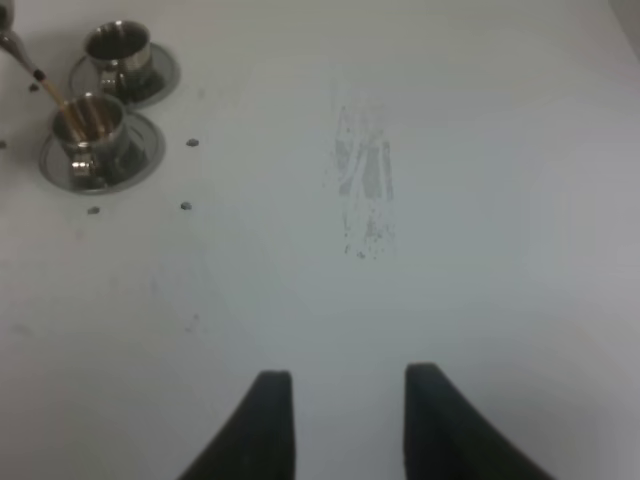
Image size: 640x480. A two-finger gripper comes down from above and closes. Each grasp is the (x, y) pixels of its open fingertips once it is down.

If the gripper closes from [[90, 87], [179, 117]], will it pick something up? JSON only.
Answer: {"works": false, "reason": "misses"}

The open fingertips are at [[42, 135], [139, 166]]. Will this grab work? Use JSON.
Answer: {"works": true}

